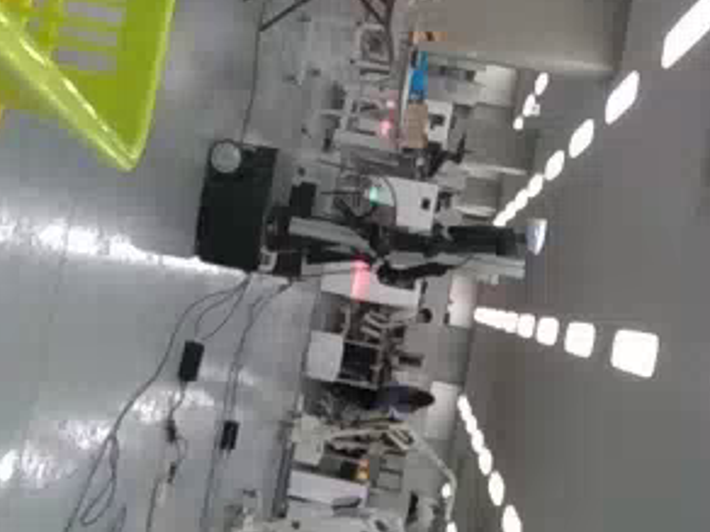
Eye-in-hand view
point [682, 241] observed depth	6.16 m.
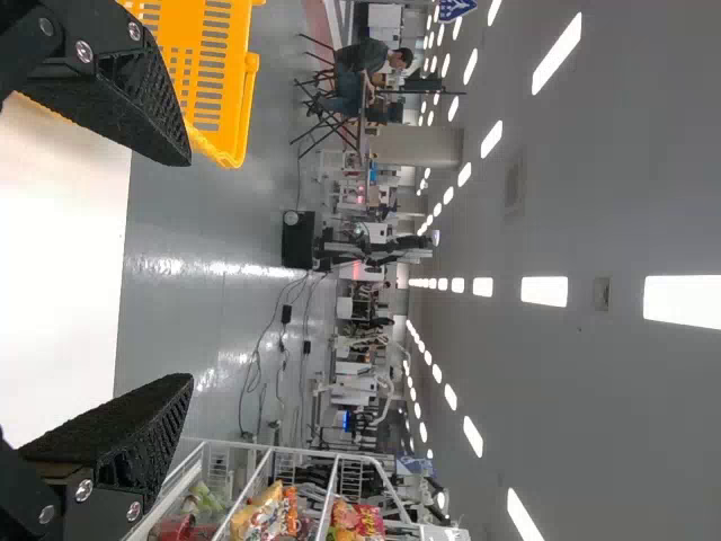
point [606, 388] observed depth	3.18 m.
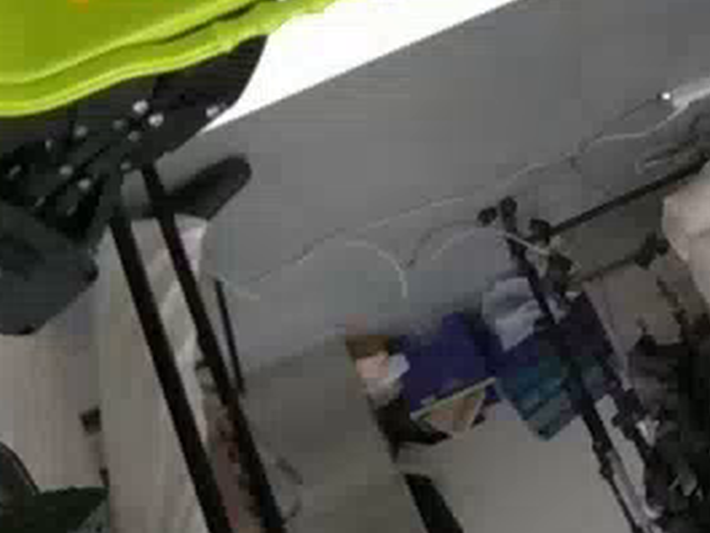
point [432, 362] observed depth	4.25 m.
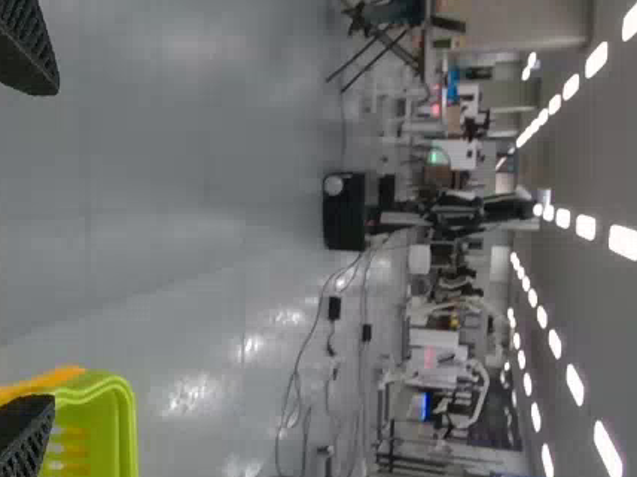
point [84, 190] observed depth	1.73 m.
